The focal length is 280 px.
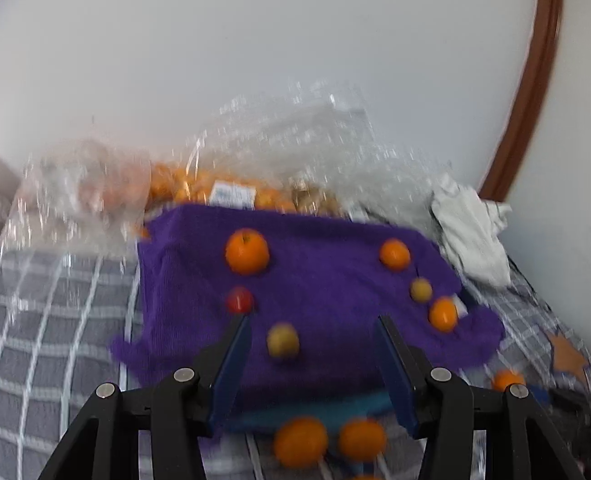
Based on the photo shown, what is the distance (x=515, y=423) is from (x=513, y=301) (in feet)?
1.472

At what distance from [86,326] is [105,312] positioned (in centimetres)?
2.1

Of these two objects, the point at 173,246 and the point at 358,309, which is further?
the point at 358,309

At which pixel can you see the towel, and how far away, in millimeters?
(316,279), 290 millimeters

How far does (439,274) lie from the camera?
1.062 ft

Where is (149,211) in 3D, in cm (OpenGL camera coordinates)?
(-19.0, 3.8, -32.6)

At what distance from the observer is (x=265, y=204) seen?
36.6 centimetres

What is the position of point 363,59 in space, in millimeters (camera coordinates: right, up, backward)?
(108, 303, -385)

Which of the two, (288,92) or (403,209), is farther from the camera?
(403,209)

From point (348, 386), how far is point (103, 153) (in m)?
0.360

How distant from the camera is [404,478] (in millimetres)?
129

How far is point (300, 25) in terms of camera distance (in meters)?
0.331

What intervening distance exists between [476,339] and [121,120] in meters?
0.538

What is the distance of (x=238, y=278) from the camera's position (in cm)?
25.8

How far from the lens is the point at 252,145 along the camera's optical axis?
1.257 ft

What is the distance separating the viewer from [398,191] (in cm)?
46.8

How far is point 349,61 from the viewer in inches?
15.09
